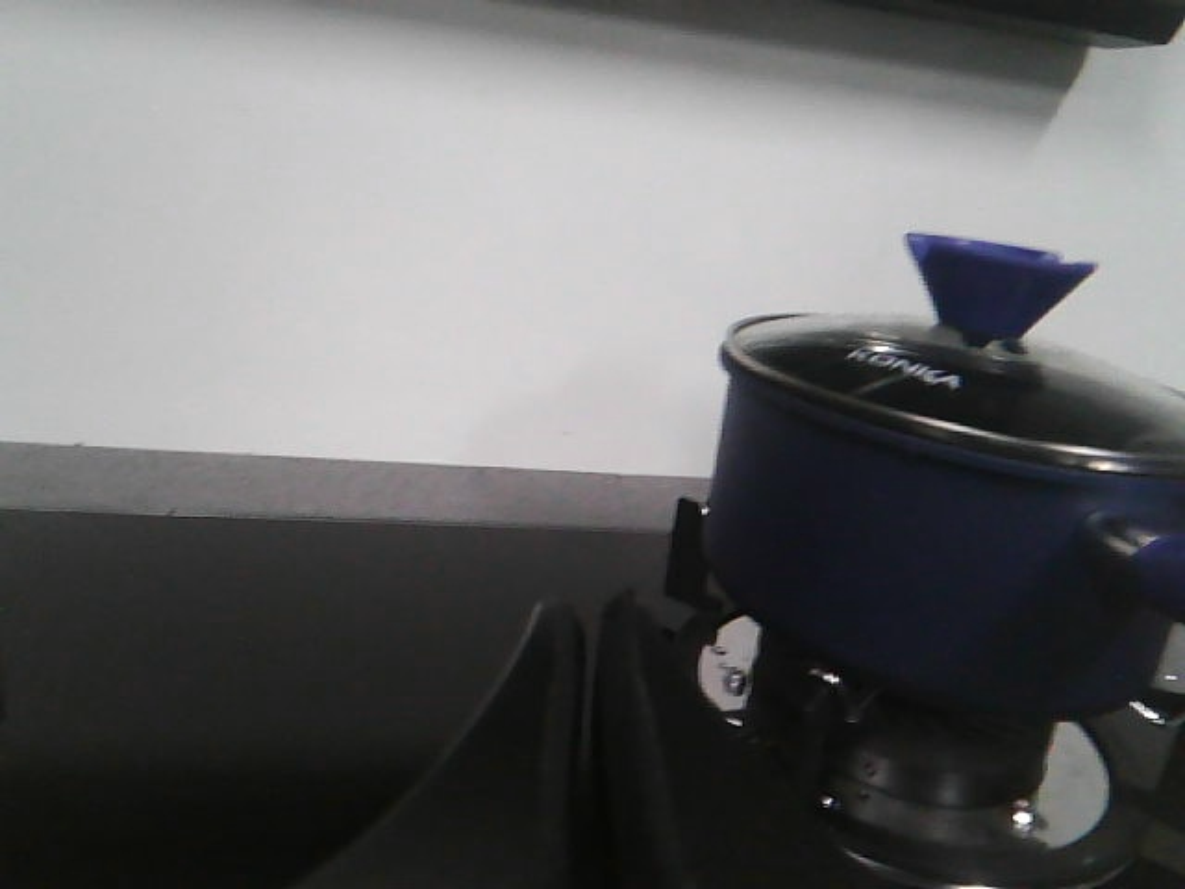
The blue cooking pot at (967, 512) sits 25 centimeters from the camera.
